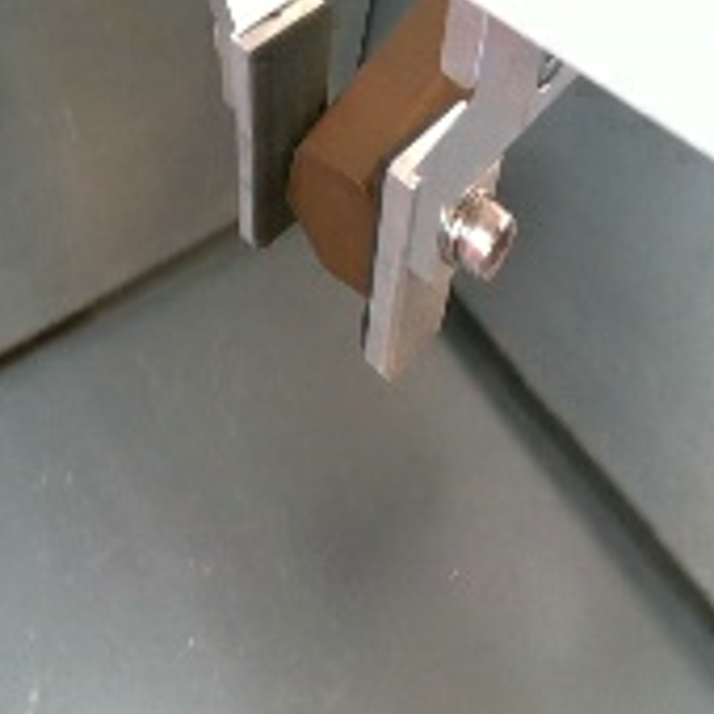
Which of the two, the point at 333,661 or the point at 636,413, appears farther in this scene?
the point at 636,413

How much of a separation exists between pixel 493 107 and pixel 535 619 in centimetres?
13.8

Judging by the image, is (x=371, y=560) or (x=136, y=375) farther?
(x=136, y=375)

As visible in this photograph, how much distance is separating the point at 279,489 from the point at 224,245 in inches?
3.42

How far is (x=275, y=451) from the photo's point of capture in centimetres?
21.9

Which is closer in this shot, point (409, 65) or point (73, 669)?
point (409, 65)

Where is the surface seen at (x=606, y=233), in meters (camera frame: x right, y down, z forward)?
(0.082, -0.031, 0.228)

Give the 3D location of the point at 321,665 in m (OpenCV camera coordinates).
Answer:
(-0.010, 0.067, 0.186)

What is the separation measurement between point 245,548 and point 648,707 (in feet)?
0.40

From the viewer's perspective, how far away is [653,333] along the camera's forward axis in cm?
21.8

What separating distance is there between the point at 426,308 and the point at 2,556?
0.14 m

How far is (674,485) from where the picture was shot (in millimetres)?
209

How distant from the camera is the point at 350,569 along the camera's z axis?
0.20 meters

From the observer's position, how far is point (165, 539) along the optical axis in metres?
0.20

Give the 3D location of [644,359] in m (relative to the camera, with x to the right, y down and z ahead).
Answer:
(0.091, 0.001, 0.218)

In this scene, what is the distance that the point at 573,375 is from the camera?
0.747ft

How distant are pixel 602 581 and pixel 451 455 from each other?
2.18 inches

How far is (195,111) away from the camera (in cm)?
24.5

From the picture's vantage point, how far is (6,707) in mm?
168

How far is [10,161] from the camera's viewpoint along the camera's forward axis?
0.697ft

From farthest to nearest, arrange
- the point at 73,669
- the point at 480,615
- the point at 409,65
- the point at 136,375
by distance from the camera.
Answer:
the point at 136,375 > the point at 480,615 > the point at 73,669 > the point at 409,65

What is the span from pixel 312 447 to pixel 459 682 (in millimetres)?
73

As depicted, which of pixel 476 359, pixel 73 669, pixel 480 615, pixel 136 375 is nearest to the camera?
pixel 73 669
